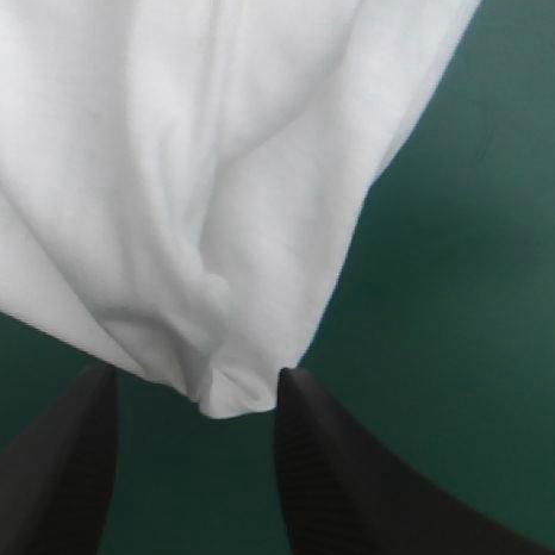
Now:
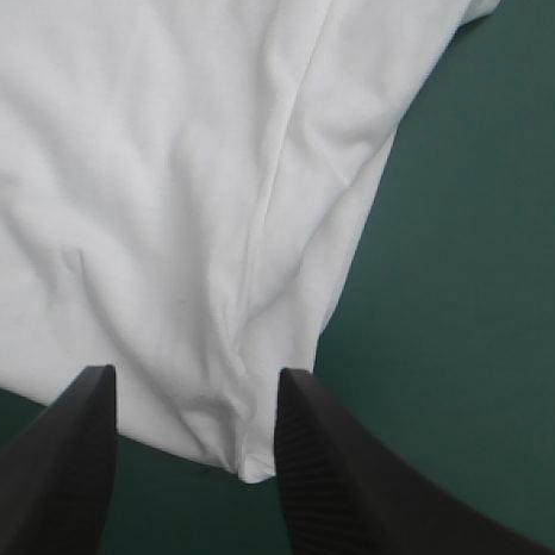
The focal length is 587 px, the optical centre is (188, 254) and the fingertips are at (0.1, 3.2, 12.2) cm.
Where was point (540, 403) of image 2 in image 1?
out of view
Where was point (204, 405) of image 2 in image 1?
[134, 317]
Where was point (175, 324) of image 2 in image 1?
[83, 162]
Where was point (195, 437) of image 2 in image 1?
[130, 353]
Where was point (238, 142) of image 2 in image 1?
out of view
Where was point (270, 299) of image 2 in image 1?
[272, 123]
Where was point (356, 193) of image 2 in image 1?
out of view
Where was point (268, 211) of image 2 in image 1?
out of view
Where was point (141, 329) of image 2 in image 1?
[28, 165]
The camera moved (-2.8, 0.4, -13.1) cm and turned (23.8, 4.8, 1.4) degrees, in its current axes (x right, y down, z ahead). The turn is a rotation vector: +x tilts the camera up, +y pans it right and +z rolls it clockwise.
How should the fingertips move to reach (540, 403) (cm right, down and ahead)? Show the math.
Match in image 1: out of view, so can't triangulate
Depth ~ 24.9 cm
Right of the camera ~ 14.7 cm
Down from the camera ~ 6.2 cm
From the fingertips = (right, down, depth) - fingertips = (14.7, 6.2, 24.9) - (0.1, 3.2, 12.2) = (14.6, 3.0, 12.7) cm
Between the fingers? no
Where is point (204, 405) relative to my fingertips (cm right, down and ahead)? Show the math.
Match in image 1: (134, 317)
Lens distortion: small
Without the rotation = (134, 317) rotated by (-23.8, -4.8, -1.4) degrees = (76, 597)
Parallax in y = 597 - 405 = 192 px
Pixels from centre = 597 - 254 = 343 px
Depth = (focal length * move down - pixels from centre * move ahead) / parallax = (587 * 0.4 - 343 * (-13.1)) / 192 = (234.8 - (-4493.3)) / 192 = 4728.1 / 192 = 24.6 cm
Right of the camera = (x - centre x) * depth / focal length = (204 - 188) * 24.6 / 587 = 0.7 cm
Down from the camera = (y - centre y) * depth / focal length = (405 - 254) * 24.6 / 587 = 6.3 cm
From the fingertips = (right, down, depth) - fingertips = (0.7, 6.3, 24.6) - (0.1, 3.2, 12.2) = (0.6, 3.1, 12.4) cm
Between the fingers? no
